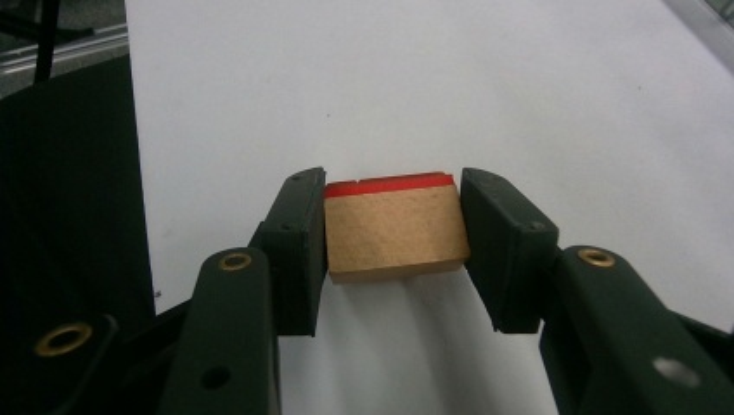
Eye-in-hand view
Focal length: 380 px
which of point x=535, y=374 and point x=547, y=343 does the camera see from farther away I'd go with point x=535, y=374.
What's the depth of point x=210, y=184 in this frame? It's about 129 millimeters away.
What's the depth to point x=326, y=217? 96 millimeters, roughly.
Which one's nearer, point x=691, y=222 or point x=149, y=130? Point x=691, y=222, by the look of it.
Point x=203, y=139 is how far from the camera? It's roughly 136 millimeters from the lens.
